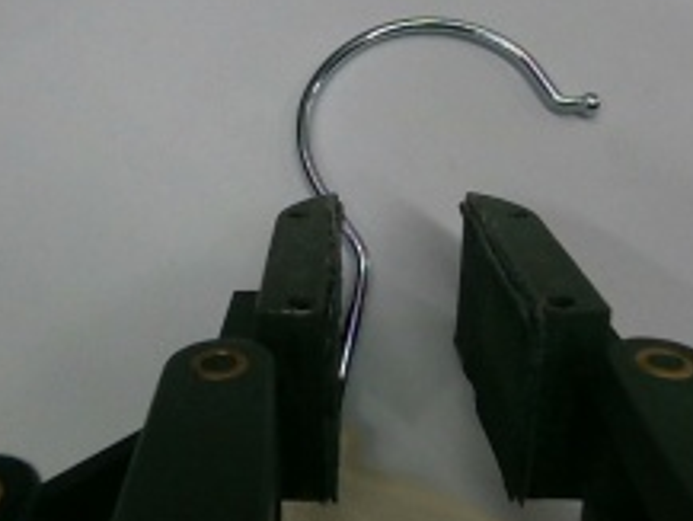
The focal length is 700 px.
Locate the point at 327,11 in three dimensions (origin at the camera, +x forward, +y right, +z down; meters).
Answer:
(0.131, -0.004, -0.048)

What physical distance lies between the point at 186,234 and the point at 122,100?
0.100ft

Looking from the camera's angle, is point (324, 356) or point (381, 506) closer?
point (324, 356)

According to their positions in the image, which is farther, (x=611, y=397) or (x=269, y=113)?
(x=269, y=113)

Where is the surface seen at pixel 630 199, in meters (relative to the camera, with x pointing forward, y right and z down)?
(0.116, 0.048, -0.010)

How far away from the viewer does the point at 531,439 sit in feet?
0.24

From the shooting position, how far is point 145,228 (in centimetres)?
11.7

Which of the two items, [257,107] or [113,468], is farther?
[257,107]

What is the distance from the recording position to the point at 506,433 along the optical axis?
7.9cm

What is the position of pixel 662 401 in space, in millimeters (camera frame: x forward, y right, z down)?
(62, 28, 12)

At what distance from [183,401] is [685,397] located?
44mm

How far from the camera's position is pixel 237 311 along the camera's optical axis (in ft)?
0.28

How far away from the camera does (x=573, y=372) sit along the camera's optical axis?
0.07 m

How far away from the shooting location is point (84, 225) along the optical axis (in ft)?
0.39

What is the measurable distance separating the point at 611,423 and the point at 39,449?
82mm

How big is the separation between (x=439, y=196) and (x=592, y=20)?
1.88 inches

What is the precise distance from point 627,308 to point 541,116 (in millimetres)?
37

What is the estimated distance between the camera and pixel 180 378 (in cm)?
6.6

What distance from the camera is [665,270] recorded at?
11.2cm

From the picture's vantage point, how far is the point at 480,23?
12.9 centimetres

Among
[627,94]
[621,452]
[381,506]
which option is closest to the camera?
[621,452]

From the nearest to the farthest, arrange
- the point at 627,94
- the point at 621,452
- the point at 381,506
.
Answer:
the point at 621,452 → the point at 381,506 → the point at 627,94
